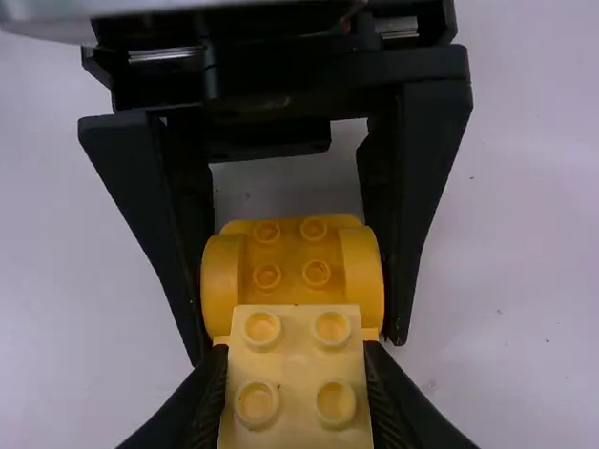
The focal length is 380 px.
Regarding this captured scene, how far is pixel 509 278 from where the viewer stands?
0.462 ft

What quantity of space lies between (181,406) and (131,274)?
0.10m

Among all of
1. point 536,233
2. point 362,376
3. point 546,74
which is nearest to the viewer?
point 362,376

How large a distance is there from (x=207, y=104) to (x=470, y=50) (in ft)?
0.57

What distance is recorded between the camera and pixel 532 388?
0.12 metres

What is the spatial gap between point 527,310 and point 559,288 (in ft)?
0.05

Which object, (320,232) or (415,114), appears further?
(320,232)

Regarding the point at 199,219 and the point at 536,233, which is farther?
the point at 536,233

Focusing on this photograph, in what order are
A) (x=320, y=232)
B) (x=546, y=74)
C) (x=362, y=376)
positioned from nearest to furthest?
1. (x=362, y=376)
2. (x=320, y=232)
3. (x=546, y=74)

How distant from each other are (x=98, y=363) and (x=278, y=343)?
82 millimetres

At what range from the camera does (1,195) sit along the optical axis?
6.66 inches

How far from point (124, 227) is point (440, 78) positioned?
0.438ft

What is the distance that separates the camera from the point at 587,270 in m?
0.14

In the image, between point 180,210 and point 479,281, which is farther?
point 479,281

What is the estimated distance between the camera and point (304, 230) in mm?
122

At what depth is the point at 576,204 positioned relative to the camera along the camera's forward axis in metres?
0.15

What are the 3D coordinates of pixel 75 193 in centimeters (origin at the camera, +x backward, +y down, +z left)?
(-16.8, -1.4, 10.1)

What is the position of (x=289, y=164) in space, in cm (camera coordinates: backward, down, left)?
(-17.1, -2.7, 0.5)

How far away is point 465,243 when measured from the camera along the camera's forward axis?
14.9 cm

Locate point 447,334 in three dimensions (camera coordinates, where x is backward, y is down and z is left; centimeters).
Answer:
(-13.2, 3.9, -5.3)

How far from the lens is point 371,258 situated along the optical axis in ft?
0.36

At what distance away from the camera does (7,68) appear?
0.21 meters

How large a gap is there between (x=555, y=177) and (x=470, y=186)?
0.04m
